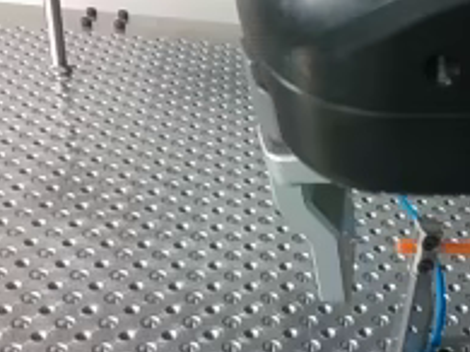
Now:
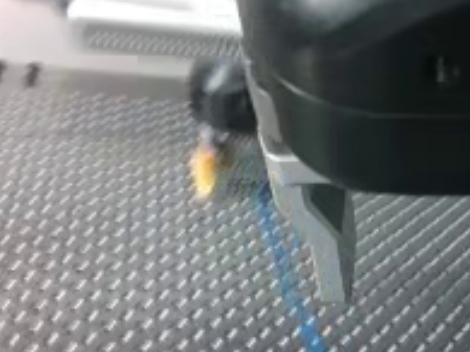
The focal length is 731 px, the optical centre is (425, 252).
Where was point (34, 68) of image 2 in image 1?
[123, 17]
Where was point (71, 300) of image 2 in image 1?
[162, 212]
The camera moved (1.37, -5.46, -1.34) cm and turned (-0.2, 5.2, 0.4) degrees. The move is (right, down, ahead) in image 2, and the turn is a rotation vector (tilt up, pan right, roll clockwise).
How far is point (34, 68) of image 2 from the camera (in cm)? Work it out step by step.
Match in image 1: (123, 17)
Lens distortion: small
With the camera's turn undone = (123, 17) rotated by (0.2, -5.2, -0.4) degrees = (40, 6)
Disparity in y = 6 - 68 = -62 px
Pixels from centre = 6 - 252 = -246 px
Depth = (focal length * move down - pixels from centre * move ahead) / disparity = (731 * (-5.46) - (-246) * (-1.34)) / (-62) = (-3991.26 - 329.64) / (-62) = -4320.9 / (-62) = 69.7 cm
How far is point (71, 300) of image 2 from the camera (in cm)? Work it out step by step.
Match in image 1: (162, 212)
Lens distortion: small
With the camera's turn undone = (162, 212) rotated by (0.2, -5.2, -0.4) degrees = (84, 210)
Disparity in y = 210 - 300 = -90 px
Pixels from centre = 210 - 252 = -42 px
Depth = (focal length * move down - pixels from centre * move ahead) / disparity = (731 * (-5.46) - (-42) * (-1.34)) / (-90) = (-3991.26 - 56.28) / (-90) = -4047.54 / (-90) = 45.0 cm
